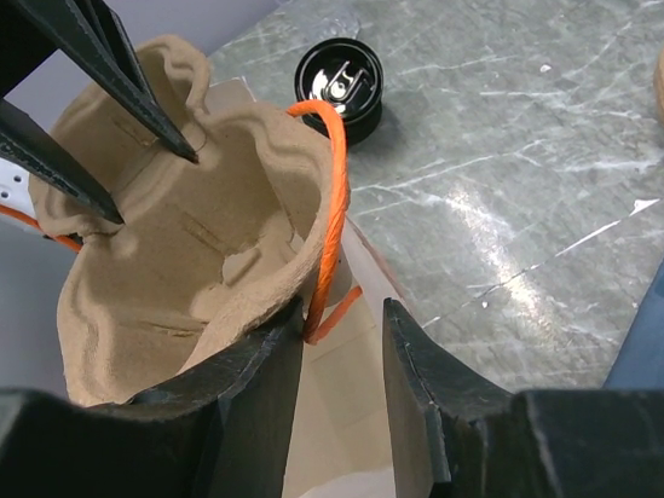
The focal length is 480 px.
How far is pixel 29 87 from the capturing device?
27.05 inches

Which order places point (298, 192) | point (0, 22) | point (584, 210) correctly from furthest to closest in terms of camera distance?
point (584, 210)
point (0, 22)
point (298, 192)

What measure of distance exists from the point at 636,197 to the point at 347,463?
1.146 ft

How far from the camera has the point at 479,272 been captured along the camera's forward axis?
43.9 centimetres

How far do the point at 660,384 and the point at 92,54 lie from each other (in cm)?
41.4

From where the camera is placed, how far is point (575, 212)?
42.2 cm

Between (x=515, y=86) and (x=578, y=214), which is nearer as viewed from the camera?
(x=578, y=214)

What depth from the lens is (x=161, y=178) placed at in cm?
18.3

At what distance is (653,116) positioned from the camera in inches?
16.61

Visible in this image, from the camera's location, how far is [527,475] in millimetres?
33

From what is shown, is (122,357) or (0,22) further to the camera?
(0,22)

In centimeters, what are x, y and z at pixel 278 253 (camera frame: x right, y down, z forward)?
(-2.1, 0.2, 18.9)

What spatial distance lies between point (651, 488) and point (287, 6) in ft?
2.422

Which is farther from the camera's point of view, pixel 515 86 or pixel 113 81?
pixel 515 86

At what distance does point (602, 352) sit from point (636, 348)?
25mm

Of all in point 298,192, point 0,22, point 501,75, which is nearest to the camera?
point 298,192

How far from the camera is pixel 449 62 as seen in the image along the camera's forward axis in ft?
1.744

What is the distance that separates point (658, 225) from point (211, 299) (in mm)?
384

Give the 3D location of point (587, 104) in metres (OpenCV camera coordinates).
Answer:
(0.250, -0.142, 0.451)

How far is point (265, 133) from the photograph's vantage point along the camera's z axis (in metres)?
0.159

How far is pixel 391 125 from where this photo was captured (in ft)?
1.752

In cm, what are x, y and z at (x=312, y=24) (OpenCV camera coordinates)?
(-2.6, -30.1, 63.9)

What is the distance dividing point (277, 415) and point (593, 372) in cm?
35.0
